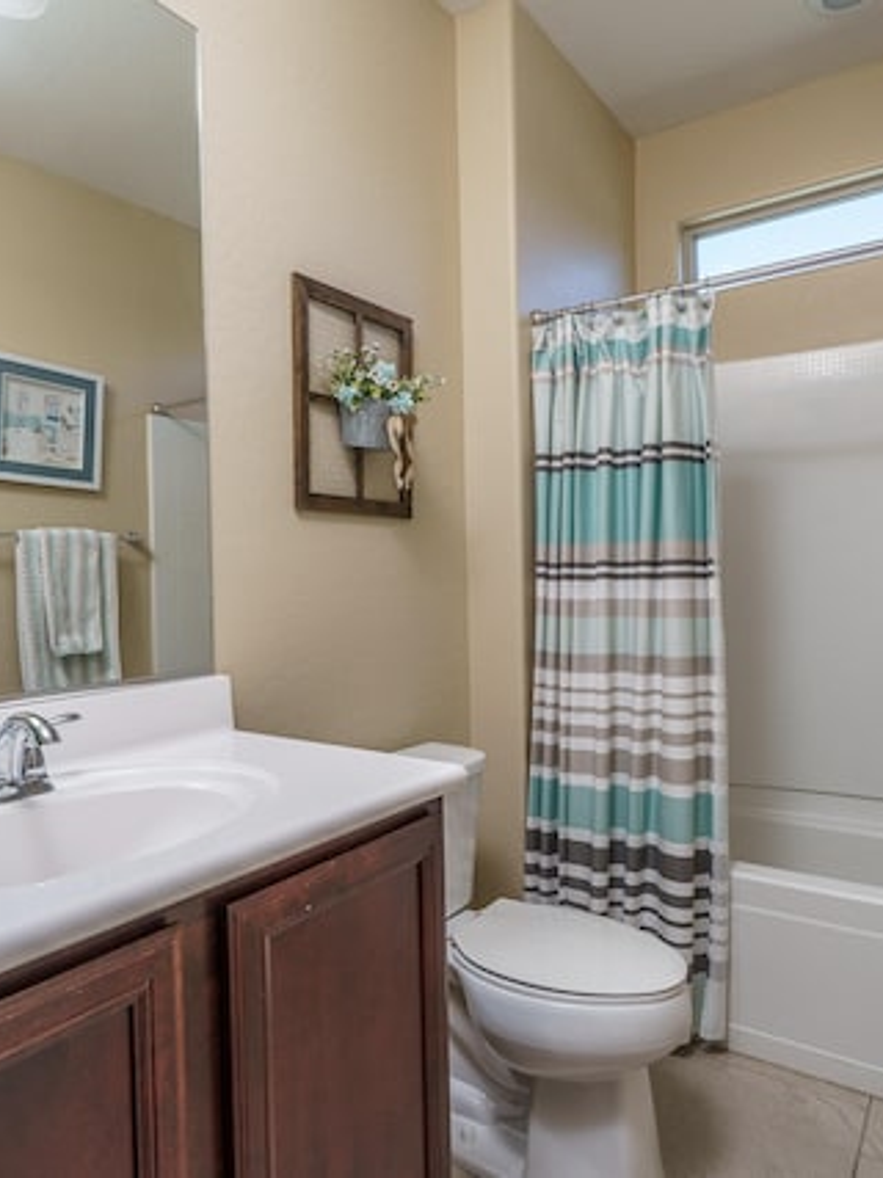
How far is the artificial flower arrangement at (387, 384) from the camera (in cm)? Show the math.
Opposite edges: (328, 375), (432, 384)
True size: about 23.1 cm
Apparent size = sqrt((432 - 328)^2 + (384 - 375)^2) = 104 px
Focal length: about 730 px
Depth = focal length * true size / apparent size = 730 * 23.1 / 104 = 162.1 cm
